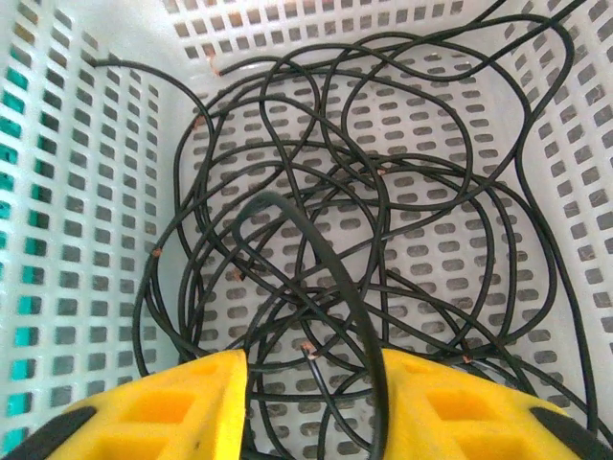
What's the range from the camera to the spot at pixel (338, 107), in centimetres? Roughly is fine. 21 centimetres
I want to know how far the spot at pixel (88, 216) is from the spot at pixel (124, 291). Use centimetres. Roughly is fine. 4 centimetres
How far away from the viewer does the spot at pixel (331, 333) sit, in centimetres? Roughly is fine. 18 centimetres
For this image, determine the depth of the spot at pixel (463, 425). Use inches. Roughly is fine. 2 inches
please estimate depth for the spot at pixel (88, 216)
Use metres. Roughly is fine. 0.15 metres
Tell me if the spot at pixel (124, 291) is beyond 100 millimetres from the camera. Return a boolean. true
